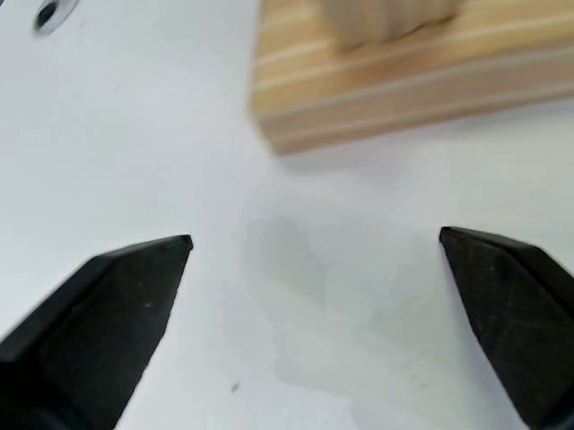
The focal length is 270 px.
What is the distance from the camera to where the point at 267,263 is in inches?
4.67

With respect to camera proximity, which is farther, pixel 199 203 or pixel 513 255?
pixel 199 203

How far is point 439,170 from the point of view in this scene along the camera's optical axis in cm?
10.9

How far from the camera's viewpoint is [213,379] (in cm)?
11.0

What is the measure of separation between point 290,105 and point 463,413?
0.13 metres

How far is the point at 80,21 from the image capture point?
222 mm

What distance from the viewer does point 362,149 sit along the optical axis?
0.12 meters

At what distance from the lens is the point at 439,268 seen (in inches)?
3.99

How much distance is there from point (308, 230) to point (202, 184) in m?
0.06

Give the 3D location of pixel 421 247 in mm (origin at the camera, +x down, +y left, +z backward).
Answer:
(8, -45, -105)

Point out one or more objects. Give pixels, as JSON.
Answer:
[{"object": "seat board", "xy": [386, 90]}, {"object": "white table", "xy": [134, 152]}]

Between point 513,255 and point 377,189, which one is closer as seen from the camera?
point 513,255

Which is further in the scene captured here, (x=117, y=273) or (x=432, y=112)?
(x=432, y=112)

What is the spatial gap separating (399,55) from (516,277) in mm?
84

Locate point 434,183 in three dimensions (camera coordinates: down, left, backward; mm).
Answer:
(-18, -52, -109)

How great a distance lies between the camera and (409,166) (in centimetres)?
11.3

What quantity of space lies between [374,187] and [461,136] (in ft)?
0.13

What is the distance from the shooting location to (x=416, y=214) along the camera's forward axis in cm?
10.8
